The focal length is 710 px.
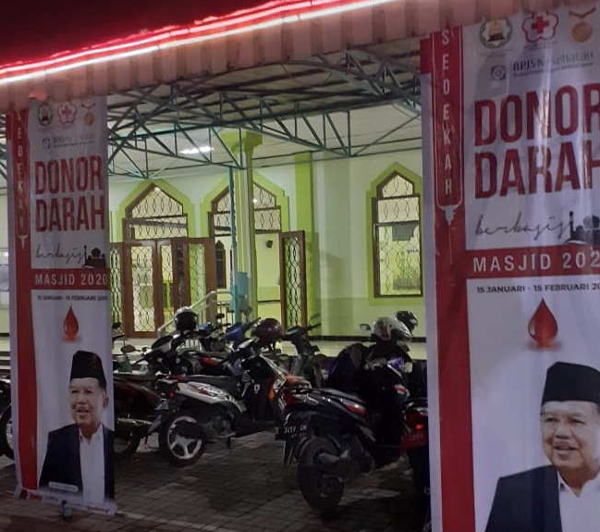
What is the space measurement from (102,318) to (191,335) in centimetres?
283

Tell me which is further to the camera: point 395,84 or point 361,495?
point 395,84

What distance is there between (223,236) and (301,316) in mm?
2586

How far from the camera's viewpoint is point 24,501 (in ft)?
17.4

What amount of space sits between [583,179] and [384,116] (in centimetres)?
877

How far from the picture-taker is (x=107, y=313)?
4761 millimetres

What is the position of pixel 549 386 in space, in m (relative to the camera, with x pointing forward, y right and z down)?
(3.37, 1.20, 0.58)

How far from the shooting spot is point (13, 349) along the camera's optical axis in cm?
517

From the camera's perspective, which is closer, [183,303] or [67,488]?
[67,488]

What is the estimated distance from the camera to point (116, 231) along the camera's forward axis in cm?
1628

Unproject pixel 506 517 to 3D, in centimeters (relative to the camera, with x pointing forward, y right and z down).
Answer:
(348, 102, 125)

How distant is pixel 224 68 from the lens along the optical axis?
13.8ft

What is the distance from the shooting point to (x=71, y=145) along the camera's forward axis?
4912mm

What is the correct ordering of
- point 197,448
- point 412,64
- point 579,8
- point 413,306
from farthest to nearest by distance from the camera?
point 413,306, point 412,64, point 197,448, point 579,8

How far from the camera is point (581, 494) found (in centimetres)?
329

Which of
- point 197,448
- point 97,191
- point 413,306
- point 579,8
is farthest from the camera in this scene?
point 413,306

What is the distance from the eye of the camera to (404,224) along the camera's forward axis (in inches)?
524

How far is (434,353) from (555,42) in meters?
1.62

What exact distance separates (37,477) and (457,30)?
414 cm

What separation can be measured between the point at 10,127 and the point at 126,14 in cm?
135

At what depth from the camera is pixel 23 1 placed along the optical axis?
506 cm

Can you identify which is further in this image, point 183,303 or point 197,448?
point 183,303

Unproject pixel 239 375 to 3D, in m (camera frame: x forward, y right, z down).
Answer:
(6.72, -0.57, 1.04)
